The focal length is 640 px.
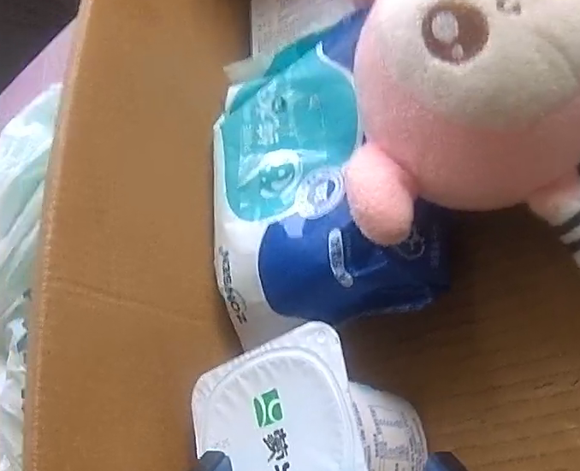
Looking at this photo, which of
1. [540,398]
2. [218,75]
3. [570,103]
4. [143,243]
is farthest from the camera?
[218,75]

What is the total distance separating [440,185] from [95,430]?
13.2cm

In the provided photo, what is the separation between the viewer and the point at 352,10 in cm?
28.6

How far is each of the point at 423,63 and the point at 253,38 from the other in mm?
171

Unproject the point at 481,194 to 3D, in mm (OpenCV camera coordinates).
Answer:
(57, -13, 187)

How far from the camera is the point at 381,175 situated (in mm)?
191

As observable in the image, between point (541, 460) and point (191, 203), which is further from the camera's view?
point (191, 203)

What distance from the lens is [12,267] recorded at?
0.933 ft

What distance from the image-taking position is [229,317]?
245mm

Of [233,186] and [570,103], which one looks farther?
[233,186]

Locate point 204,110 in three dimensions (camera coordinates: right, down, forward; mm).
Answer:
(-38, -56, 281)

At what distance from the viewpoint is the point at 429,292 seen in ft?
0.694

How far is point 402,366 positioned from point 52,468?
0.130m

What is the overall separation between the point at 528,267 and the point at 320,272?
0.073m

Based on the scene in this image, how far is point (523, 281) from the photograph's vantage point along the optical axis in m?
0.212

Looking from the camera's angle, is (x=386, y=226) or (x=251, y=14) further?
(x=251, y=14)

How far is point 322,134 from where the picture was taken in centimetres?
24.1

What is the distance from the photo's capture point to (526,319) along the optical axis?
0.207 metres

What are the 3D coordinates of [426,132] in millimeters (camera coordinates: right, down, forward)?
(39, -31, 182)

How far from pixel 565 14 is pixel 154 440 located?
7.30 inches

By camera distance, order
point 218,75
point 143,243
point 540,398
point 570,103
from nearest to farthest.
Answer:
point 570,103 < point 540,398 < point 143,243 < point 218,75

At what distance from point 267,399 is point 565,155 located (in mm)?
116

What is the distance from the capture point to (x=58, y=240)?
209 mm
